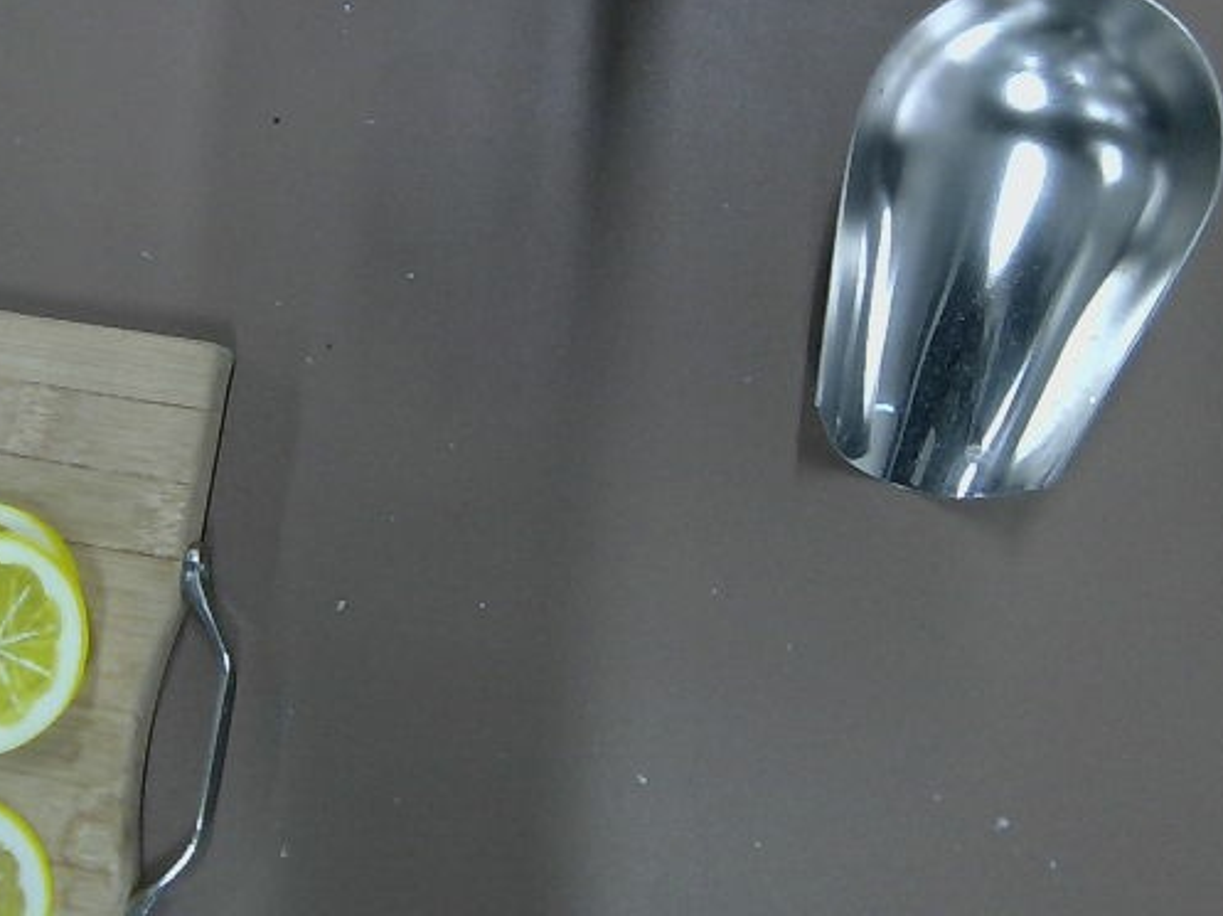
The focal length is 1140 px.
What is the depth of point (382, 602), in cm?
34.8
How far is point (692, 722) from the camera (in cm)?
33.7
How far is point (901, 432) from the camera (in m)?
0.330
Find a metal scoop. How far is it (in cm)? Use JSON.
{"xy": [1034, 176], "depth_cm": 32.1}
